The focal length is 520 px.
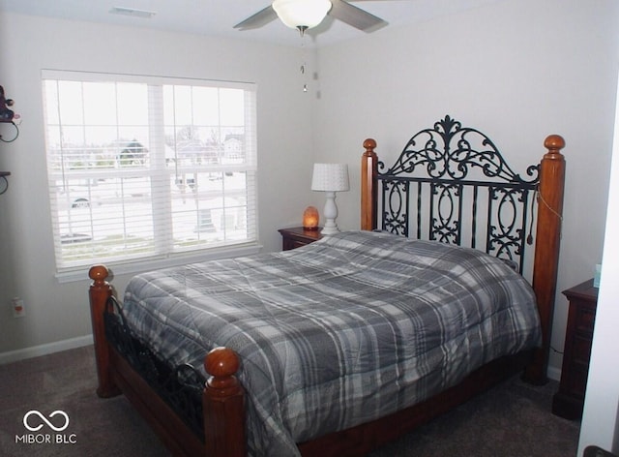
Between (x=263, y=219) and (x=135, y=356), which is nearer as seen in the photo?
(x=135, y=356)

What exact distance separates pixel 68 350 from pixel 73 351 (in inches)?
2.1

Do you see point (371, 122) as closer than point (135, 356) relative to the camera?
No

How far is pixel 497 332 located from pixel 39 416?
248 centimetres

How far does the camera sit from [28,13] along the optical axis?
10.8ft

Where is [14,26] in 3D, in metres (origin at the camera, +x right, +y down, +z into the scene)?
(-1.86, -1.27, 3.29)

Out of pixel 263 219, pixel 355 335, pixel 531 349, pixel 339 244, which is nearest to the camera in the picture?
pixel 355 335

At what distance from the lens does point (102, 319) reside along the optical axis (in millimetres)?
2900

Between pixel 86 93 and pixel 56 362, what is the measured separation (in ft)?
6.02

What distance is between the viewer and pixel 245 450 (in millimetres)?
1846

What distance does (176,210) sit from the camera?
412 centimetres

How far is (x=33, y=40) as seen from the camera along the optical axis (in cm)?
337

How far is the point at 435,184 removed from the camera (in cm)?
359

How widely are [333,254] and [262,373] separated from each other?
1.62 metres

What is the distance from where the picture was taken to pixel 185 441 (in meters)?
2.12

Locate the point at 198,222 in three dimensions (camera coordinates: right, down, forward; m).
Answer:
(-0.90, -0.05, 4.24)

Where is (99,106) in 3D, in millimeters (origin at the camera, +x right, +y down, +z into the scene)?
(-1474, -857, 3672)

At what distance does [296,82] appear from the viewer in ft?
15.0

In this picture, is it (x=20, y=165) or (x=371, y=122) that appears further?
(x=371, y=122)

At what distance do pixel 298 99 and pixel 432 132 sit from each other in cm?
143

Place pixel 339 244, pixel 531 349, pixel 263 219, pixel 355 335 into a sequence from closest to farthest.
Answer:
1. pixel 355 335
2. pixel 531 349
3. pixel 339 244
4. pixel 263 219

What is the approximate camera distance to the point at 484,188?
340 cm

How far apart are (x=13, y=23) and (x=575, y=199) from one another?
356cm
